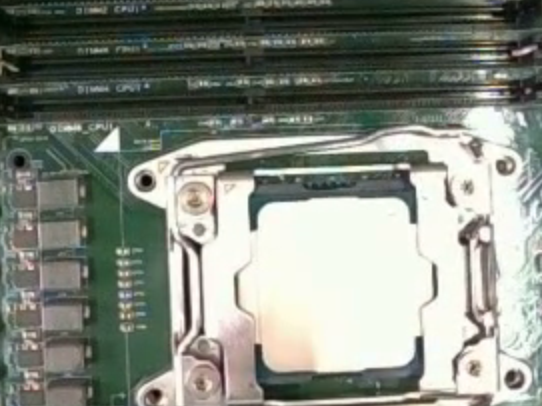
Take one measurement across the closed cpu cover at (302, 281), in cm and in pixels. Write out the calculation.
Physical size ≈ 8.3 cm
Opposite edges: (170, 289), (494, 271)
Size in pixels = sqrt((494 - 170)^2 + (289 - 271)^2) = 324 px
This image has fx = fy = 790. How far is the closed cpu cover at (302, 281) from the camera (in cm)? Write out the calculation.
Depth = focal length * physical size / size in pixels = 790 * 8.3 / 324 = 20.2 cm
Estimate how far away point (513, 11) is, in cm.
20.4
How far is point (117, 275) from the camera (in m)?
0.203
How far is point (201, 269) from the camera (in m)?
0.200
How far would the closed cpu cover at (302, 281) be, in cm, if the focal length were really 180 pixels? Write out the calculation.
Depth = focal length * physical size / size in pixels = 180 * 8.3 / 324 = 4.6 cm
